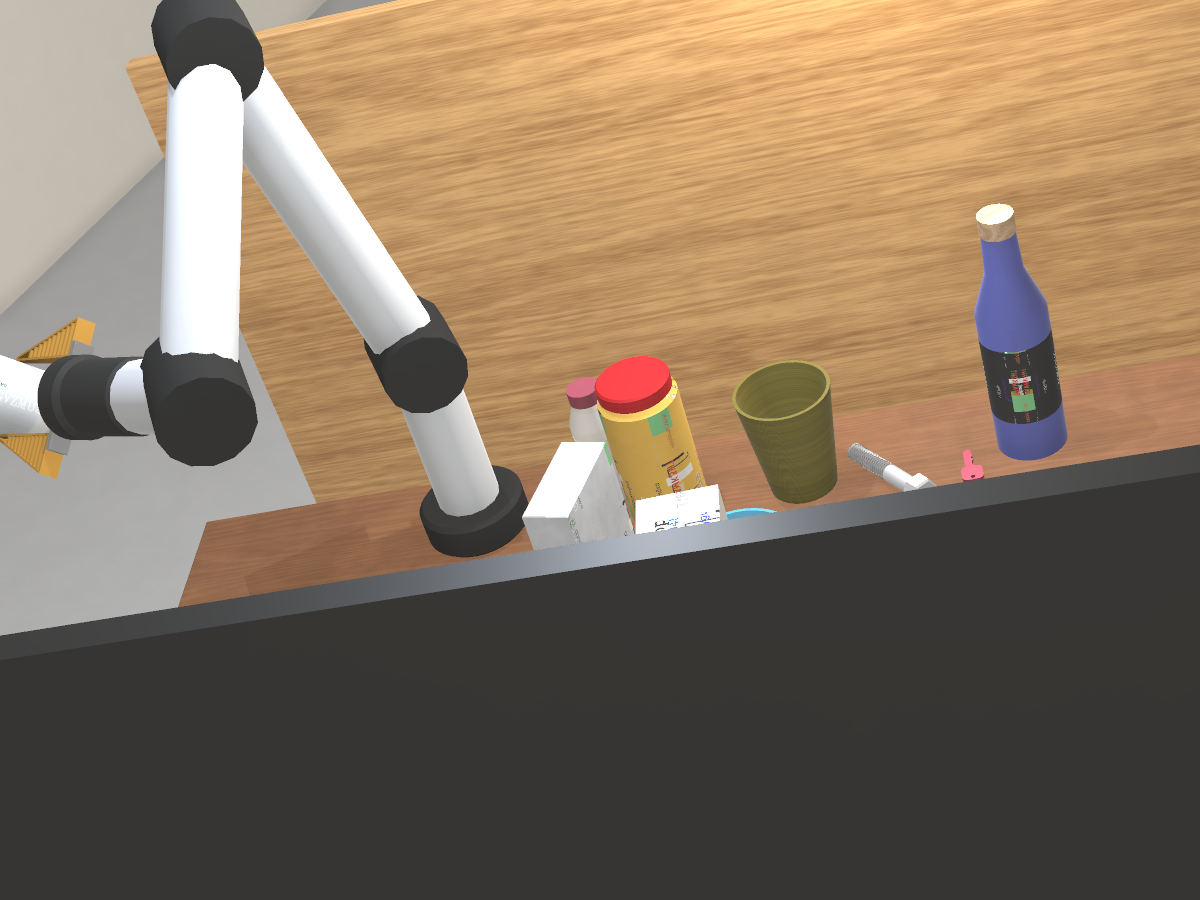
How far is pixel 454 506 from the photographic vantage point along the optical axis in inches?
71.90

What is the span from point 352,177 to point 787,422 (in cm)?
59.9

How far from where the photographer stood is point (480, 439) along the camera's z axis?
71.52 inches

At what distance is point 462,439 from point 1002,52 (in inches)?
25.23

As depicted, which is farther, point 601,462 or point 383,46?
point 383,46

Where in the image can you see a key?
(971, 468)

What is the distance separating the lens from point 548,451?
2267 millimetres

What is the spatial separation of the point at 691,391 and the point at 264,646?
3.975ft

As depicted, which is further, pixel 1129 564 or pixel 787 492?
pixel 787 492

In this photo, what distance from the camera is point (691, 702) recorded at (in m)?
1.039

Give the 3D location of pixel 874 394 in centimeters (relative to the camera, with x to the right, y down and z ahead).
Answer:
(29.5, -6.0, 219.1)

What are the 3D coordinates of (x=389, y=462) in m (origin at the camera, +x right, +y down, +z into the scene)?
(-0.236, 0.014, 2.292)

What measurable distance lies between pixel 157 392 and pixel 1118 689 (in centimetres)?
73.7

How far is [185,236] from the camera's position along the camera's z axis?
1.494 m

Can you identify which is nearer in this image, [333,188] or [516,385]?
[333,188]

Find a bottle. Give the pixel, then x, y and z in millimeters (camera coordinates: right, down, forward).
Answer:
(1016, 345), at (341, -86, 1673)

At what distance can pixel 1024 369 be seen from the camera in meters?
1.687

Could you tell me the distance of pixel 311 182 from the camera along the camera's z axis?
1.620 meters

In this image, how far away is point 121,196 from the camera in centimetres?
436.9
